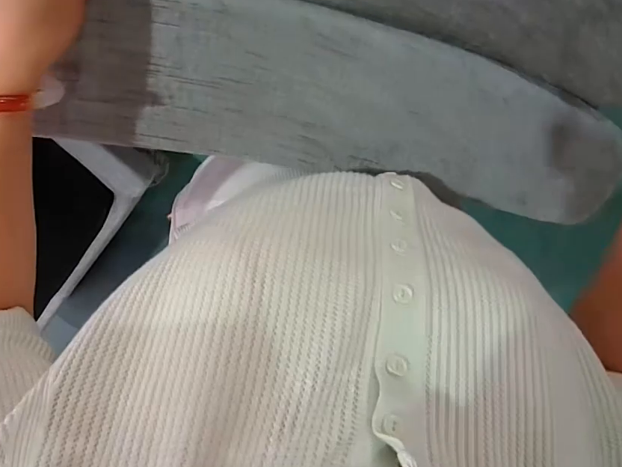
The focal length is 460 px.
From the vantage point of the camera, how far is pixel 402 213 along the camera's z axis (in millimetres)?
284

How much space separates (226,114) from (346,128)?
0.295 ft

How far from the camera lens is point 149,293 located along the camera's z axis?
0.722ft

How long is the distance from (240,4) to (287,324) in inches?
7.82

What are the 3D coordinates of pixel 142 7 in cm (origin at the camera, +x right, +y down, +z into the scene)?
(-9.8, -14.6, 25.2)

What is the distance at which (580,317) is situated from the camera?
0.355 m

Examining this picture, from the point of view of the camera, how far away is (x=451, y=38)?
1.088 ft

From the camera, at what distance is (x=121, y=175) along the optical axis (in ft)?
3.398

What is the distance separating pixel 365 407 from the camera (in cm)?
18.4

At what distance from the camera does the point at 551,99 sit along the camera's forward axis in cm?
35.8

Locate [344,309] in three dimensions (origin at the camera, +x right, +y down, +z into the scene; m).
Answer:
(0.016, 0.035, 0.214)

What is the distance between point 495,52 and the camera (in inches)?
13.29

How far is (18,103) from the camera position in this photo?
0.705 ft

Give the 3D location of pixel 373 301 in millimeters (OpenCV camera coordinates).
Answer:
(31, 32, 219)
